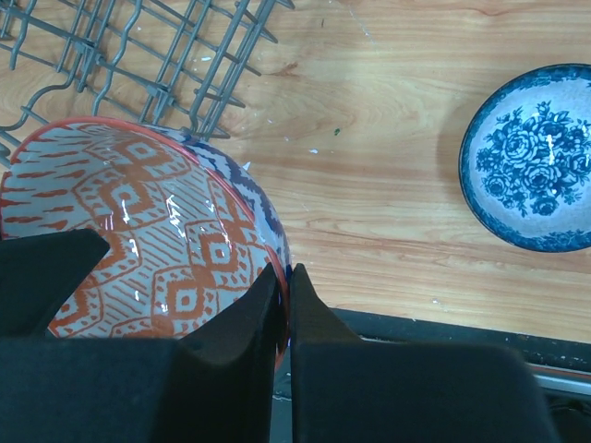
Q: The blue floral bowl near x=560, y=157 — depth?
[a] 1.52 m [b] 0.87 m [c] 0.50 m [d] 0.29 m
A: d
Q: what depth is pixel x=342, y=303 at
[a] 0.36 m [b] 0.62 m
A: a
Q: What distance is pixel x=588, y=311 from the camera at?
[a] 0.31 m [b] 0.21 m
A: a
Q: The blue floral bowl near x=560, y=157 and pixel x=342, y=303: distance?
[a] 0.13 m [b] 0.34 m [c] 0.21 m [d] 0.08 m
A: c
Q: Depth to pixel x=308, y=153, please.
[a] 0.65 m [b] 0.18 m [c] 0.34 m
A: c
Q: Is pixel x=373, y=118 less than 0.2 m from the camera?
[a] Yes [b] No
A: b
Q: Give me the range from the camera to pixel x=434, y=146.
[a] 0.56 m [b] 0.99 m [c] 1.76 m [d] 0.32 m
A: d
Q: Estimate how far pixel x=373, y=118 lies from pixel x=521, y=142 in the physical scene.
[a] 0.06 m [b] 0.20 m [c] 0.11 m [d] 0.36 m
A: c
